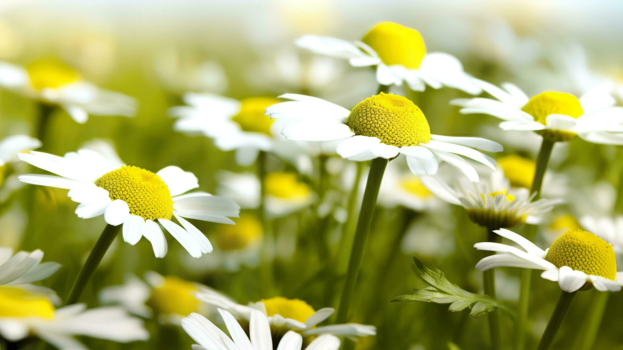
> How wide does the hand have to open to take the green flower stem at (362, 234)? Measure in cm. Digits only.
0.2
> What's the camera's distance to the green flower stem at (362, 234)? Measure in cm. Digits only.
10.9
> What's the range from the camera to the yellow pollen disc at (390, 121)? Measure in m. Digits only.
0.105
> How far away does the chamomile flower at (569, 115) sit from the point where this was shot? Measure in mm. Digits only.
119
